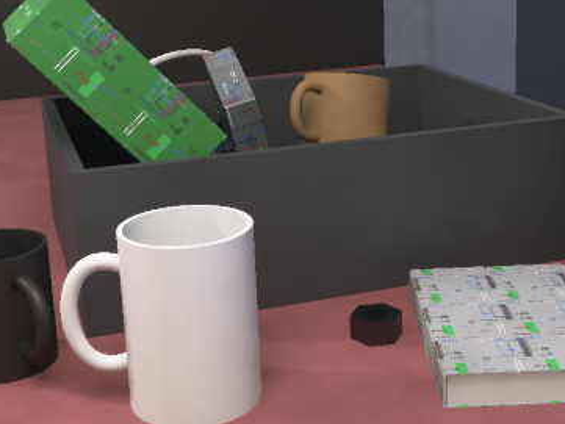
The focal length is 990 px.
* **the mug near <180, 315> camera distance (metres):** 0.562
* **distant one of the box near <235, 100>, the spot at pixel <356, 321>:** box near <235, 100>
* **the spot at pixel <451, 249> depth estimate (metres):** 0.777
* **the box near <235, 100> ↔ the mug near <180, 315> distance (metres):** 0.268
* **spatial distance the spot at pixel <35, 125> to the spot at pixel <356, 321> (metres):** 0.844
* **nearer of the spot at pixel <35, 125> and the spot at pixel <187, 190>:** spot at pixel <187, 190>
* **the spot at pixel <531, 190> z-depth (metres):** 0.784
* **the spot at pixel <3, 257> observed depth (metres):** 0.693
